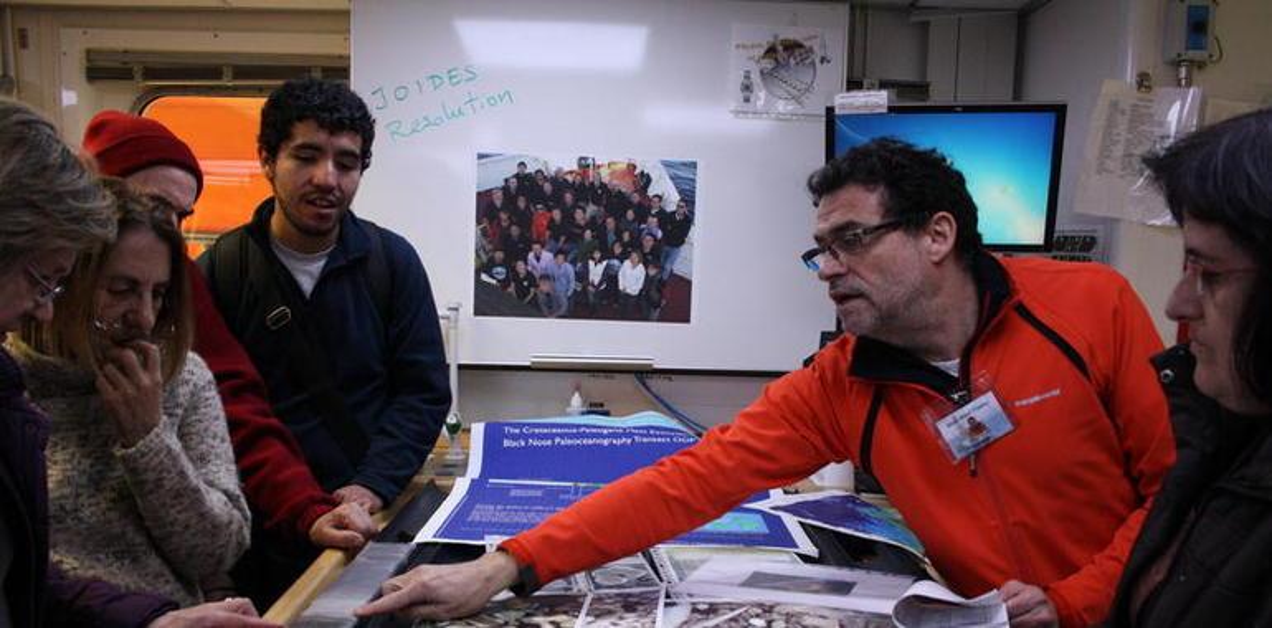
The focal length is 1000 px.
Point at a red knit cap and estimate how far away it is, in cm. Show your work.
Location: (136, 146)
Endpoints: (85, 131), (202, 171)
Size in the image = sqrt((202 - 85)^2 + (171 - 131)^2) = 124 px
Actual size ≈ 18.0 cm
Distance from the camera = focal length * actual size / size in the image = 1000 * 18.0 / 124 = 145.2 cm
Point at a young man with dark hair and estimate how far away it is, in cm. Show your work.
Location: (334, 301)
Endpoints: (281, 86), (380, 506)
Size in the image = sqrt((380 - 281)^2 + (506 - 86)^2) = 432 px
Actual size ≈ 66.4 cm
Distance from the camera = focal length * actual size / size in the image = 1000 * 66.4 / 432 = 153.7 cm
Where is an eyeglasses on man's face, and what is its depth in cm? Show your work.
Location: (846, 243)
Endpoints: (803, 261), (904, 220)
Size in the image = sqrt((904 - 803)^2 + (261 - 220)^2) = 109 px
Actual size ≈ 14.0 cm
Distance from the camera = focal length * actual size / size in the image = 1000 * 14.0 / 109 = 128.4 cm
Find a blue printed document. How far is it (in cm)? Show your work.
Location: (574, 473)
Endpoints: (458, 480), (778, 493)
Size in the image = sqrt((778 - 458)^2 + (493 - 480)^2) = 320 px
Actual size ≈ 49.2 cm
Distance from the camera = focal length * actual size / size in the image = 1000 * 49.2 / 320 = 153.8 cm
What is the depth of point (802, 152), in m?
2.33
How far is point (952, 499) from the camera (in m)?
1.23
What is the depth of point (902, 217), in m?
1.27
